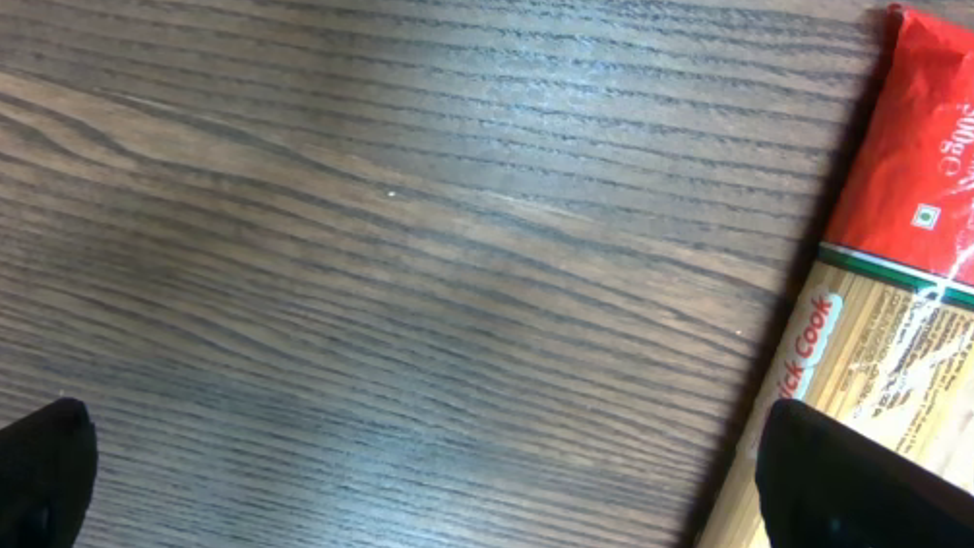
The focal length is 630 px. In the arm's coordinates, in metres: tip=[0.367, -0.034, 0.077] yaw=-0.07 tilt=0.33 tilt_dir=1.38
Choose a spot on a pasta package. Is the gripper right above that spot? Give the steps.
Pasta package: at (907, 345)
Spot straight below the gripper: (402, 295)
Offset right in the image ≈ 0.133 m
Offset up in the image ≈ -0.008 m
Image right, in the arm's axes = (cos(yaw), sin(yaw)) = (cos(-0.07), sin(-0.07)) = (0.998, -0.070)
Image up, in the arm's axes = (-sin(yaw), cos(yaw)) = (0.070, 0.998)
Move = offset right · image right + offset up · image up = 0.133 · (0.998, -0.070) + (-0.008) · (0.070, 0.998) = (0.132, -0.017) m
Goal = tip + move = (0.367, -0.034) + (0.132, -0.017) = (0.499, -0.051) m
Distance to move = √(0.132² + (-0.017)²) = 0.133 m
Lined up (within 0.02 m)? 0.133 ≥ 0.02, so no
